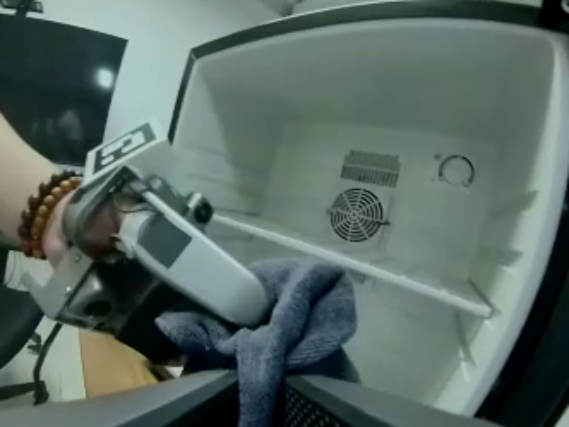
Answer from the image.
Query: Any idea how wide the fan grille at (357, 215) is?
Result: 3.2 inches.
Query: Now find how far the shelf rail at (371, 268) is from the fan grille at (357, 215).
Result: 7.1 inches.
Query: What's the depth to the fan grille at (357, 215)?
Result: 14.6 inches.
